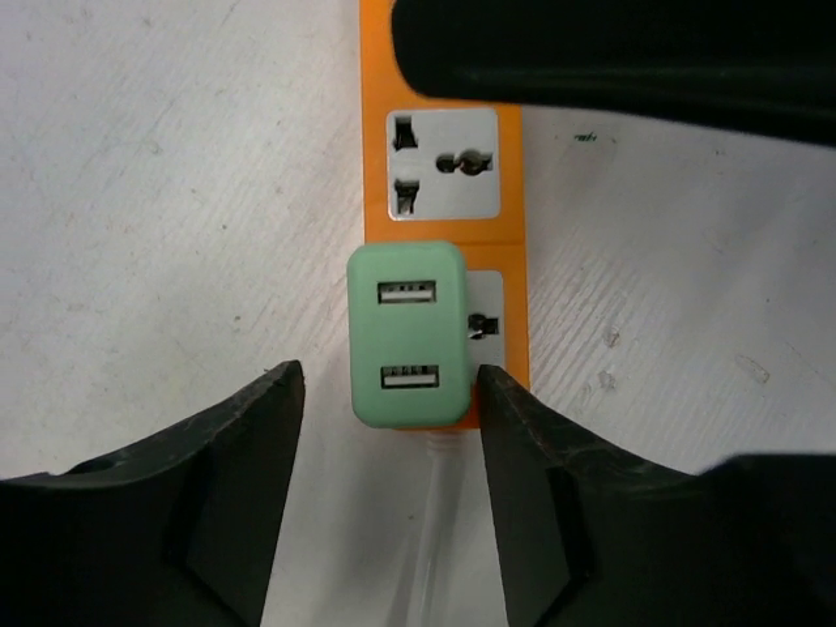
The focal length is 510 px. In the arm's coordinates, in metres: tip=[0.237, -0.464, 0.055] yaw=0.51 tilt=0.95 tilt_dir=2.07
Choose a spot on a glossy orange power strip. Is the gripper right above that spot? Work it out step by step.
Glossy orange power strip: pixel (491, 242)
Where the gripper would land: (389, 376)
Offset right in the image ≈ 0.030 m
Offset up in the image ≈ 0.039 m
Image right, in the arm's axes = (cos(yaw), sin(yaw)) = (cos(0.51), sin(0.51)) = (0.873, 0.488)
Image up, in the arm's axes = (-sin(yaw), cos(yaw)) = (-0.488, 0.873)
Move = offset right × image right + offset up × image up = 0.030 × (0.873, 0.488) + 0.039 × (-0.488, 0.873) = (0.007, 0.049) m
Goal = tip + move = (0.237, -0.464) + (0.007, 0.049) = (0.244, -0.415) m
Length of the move = √(0.007² + 0.049²) = 0.049 m
Lined up (within 0.02 m)? 0.049 ≥ 0.02, so no
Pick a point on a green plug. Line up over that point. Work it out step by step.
Green plug: pixel (408, 293)
Where the gripper would land: (389, 376)
Offset right in the image ≈ 0.005 m
Offset up in the image ≈ 0.019 m
Image right, in the arm's axes = (cos(yaw), sin(yaw)) = (cos(0.51), sin(0.51)) = (0.873, 0.488)
Image up, in the arm's axes = (-sin(yaw), cos(yaw)) = (-0.488, 0.873)
Move = offset right × image right + offset up × image up = 0.005 × (0.873, 0.488) + 0.019 × (-0.488, 0.873) = (-0.005, 0.019) m
Goal = tip + move = (0.237, -0.464) + (-0.005, 0.019) = (0.232, -0.445) m
Length of the move = √((-0.005)² + 0.019²) = 0.01965 m
Lined up before the move (within 0.02 m)? 0.01965 < 0.02, so yes
